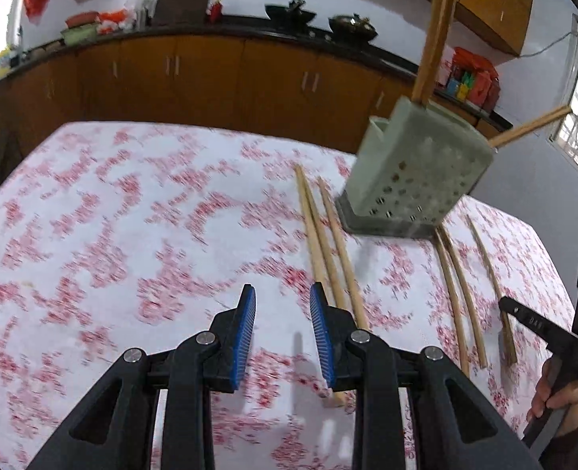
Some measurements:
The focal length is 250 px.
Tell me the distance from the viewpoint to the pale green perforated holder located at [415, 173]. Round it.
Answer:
20 cm, roughly.
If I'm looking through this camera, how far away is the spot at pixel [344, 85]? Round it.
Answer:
Approximately 114 cm.
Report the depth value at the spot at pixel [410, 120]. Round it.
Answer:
15 cm.
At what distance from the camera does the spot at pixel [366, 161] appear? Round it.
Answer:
It's 22 cm away.
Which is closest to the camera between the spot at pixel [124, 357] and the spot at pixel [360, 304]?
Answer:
The spot at pixel [124, 357], by the look of it.
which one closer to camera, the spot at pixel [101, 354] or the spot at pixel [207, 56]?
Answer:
The spot at pixel [101, 354], I think.
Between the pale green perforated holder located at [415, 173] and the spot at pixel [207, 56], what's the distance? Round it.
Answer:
About 130 cm apart.
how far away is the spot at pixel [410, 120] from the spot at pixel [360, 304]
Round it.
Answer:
Close to 15 cm.
